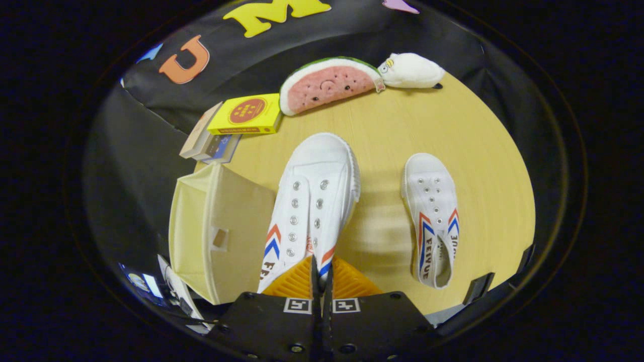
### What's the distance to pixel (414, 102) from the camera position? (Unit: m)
0.337

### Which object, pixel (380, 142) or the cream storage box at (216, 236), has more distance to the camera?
pixel (380, 142)

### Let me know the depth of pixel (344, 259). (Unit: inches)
9.9

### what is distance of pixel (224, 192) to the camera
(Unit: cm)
21.6

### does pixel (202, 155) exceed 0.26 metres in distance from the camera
Yes.

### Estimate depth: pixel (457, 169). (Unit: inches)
9.3

